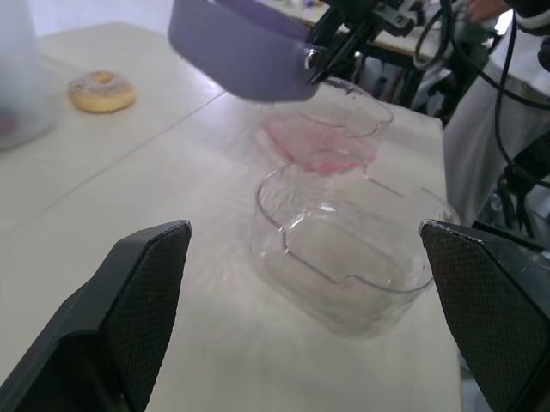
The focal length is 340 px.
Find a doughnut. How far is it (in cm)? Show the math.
Position in the image: (101, 91)
Opposite edges: (71, 99), (132, 84)
Apparent size = sqrt((132 - 71)**2 + (99 - 84)**2) = 63 px
Actual size ~ 8.5 cm
Depth = focal length * actual size / apparent size = 340 * 8.5 / 63 = 45.9 cm
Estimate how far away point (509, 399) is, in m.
0.06
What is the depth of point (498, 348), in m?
0.07
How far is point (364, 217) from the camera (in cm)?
38.3
